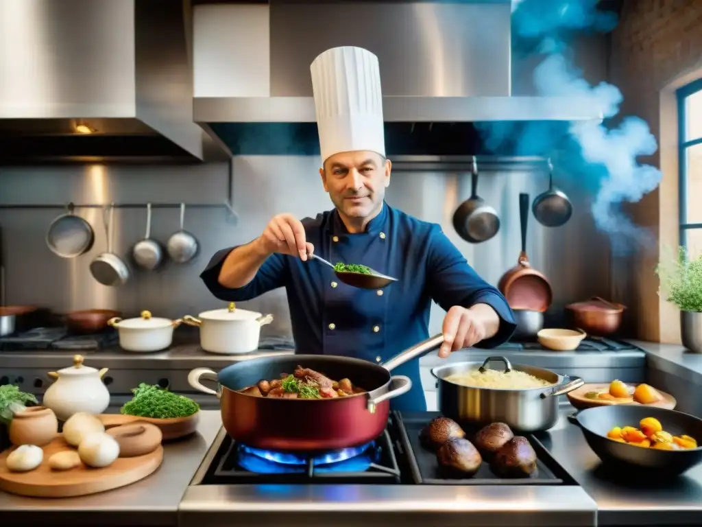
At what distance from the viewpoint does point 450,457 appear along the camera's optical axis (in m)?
1.02

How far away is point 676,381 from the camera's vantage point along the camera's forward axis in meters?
2.48

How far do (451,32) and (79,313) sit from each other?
2601 millimetres

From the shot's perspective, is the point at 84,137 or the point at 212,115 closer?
the point at 212,115

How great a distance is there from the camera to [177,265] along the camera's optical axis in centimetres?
333

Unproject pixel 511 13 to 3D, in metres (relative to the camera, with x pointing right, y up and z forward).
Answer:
(0.97, 1.51, 3.18)

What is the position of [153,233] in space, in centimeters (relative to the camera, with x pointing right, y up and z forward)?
(-124, 19, 333)

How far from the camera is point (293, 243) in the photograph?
1472 mm

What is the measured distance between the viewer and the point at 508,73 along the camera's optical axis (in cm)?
280

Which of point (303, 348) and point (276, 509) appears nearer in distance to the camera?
point (276, 509)

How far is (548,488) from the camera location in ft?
3.23

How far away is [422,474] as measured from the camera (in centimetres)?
104

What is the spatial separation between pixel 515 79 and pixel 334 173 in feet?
6.59

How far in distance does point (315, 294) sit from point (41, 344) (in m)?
1.74

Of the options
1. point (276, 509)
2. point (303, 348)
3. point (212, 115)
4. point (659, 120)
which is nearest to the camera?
point (276, 509)

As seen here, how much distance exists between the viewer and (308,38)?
9.45 feet

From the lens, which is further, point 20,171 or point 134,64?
point 20,171

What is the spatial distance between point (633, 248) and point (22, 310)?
3.72m

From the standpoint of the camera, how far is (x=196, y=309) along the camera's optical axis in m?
3.35

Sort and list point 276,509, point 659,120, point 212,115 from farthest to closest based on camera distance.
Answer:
point 659,120, point 212,115, point 276,509

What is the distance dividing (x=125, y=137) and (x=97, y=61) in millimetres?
551

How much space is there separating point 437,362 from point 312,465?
204 cm

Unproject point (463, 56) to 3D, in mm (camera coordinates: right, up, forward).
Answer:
(599, 1105, 2814)
